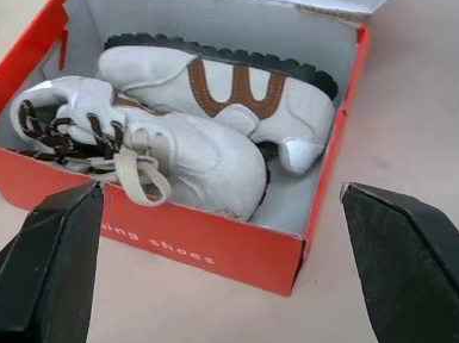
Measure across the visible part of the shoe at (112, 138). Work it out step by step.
Physical span ≈ 16.1 cm
Edges: (12, 102), (264, 194)
Apparent span = √((264 − 12)² + (194 − 102)²) = 268 px
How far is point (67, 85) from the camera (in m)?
0.28
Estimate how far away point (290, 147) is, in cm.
28.2
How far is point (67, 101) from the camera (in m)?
0.28
